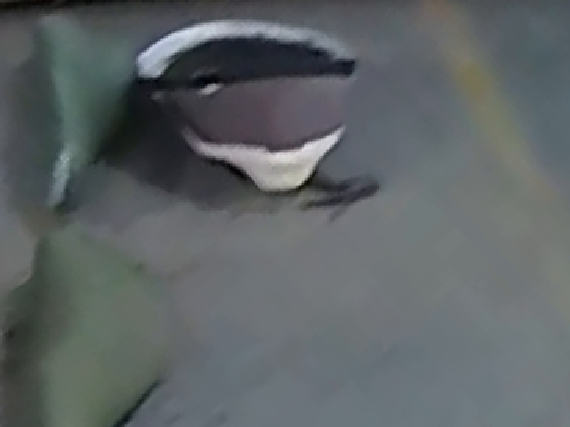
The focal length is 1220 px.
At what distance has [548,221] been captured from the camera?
893mm

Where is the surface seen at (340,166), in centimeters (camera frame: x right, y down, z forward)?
(4.2, -3.6, 92.0)

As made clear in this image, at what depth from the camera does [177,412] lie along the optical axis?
2.493ft

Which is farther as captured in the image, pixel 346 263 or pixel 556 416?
pixel 346 263

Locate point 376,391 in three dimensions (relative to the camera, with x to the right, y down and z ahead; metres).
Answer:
(0.058, 0.113, 0.791)

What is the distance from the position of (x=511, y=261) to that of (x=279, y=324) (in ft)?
0.56

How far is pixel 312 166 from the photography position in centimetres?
89.1

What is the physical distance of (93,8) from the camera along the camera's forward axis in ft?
3.63

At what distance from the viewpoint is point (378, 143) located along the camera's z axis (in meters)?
0.95

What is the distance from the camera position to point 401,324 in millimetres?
825

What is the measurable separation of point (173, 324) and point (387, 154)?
23.7 cm

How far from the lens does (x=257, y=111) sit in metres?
0.86

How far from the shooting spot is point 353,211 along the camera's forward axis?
2.950 ft

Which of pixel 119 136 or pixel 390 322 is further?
pixel 119 136

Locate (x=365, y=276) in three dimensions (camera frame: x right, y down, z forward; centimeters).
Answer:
(5.6, 4.3, 85.3)

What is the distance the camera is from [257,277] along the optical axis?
85.7cm

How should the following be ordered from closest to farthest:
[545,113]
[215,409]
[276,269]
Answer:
[215,409] → [276,269] → [545,113]

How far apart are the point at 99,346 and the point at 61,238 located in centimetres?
9.1

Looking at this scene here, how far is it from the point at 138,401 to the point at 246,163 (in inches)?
8.05

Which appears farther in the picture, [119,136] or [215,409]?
[119,136]

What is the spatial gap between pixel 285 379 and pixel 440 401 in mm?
99

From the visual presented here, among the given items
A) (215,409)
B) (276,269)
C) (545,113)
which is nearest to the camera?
(215,409)

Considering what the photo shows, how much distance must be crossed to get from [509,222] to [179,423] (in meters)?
0.29
